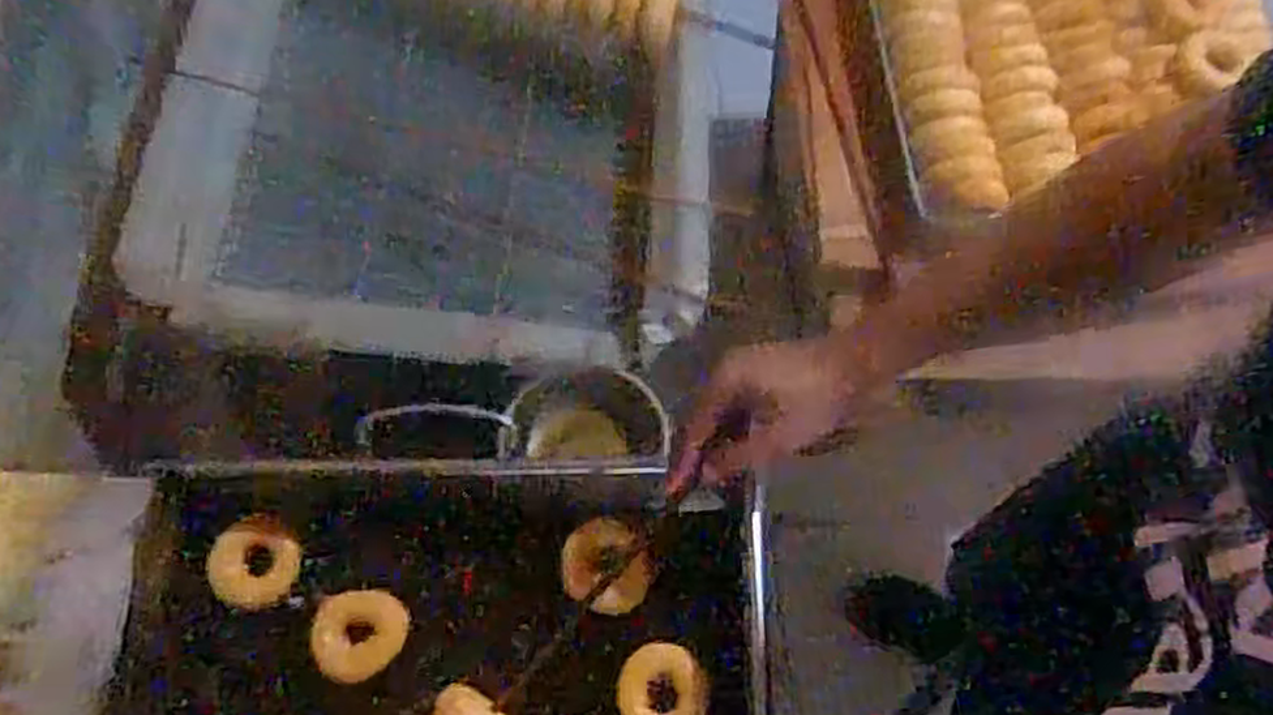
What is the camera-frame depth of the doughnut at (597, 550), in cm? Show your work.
Opposite edges: (606, 516), (606, 615)
True size across the line of sight ≈ 7.8 cm
Apparent size = 615 − 516 = 99 px
Focal length ≈ 990 px
Depth = focal length × true size ÷ apparent size = 990 × 7.8 ÷ 99 = 78.0 cm
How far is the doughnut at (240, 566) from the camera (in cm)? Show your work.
Opposite edges: (206, 561), (301, 561)
True size across the line of sight ≈ 7.8 cm
Apparent size = 301 − 206 = 95 px
Depth = focal length × true size ÷ apparent size = 990 × 7.8 ÷ 95 = 81.3 cm
